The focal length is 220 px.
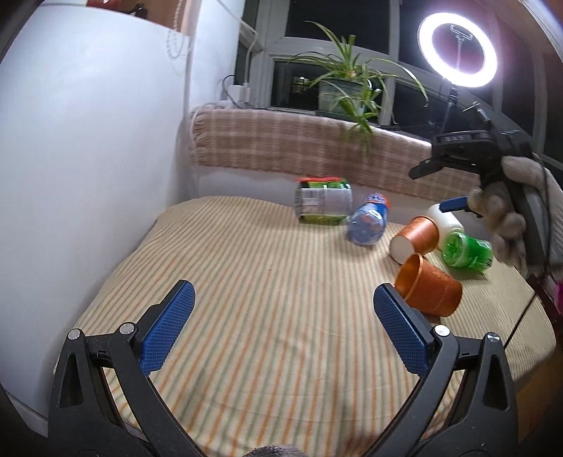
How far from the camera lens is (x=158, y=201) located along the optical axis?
414 millimetres

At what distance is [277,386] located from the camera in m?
0.150

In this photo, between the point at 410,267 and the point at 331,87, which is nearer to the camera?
the point at 410,267

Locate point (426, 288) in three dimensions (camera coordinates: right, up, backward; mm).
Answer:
(166, -76, -200)

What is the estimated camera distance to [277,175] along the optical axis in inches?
18.96

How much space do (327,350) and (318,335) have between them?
0.79 inches

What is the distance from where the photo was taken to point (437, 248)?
14.55 inches

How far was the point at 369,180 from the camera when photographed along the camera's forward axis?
45.4 cm

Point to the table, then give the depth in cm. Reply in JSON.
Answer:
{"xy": [246, 281], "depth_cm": 26.1}

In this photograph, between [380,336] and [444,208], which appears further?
[444,208]

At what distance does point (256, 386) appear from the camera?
0.147 meters

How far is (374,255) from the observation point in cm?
33.7

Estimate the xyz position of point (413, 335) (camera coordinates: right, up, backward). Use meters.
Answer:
(0.051, -0.044, -0.064)

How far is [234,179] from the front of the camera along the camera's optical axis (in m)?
0.499

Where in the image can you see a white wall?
[88,158]

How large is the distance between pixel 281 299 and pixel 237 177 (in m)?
0.335

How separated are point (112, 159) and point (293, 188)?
377mm

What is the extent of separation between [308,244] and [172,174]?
13.62 inches
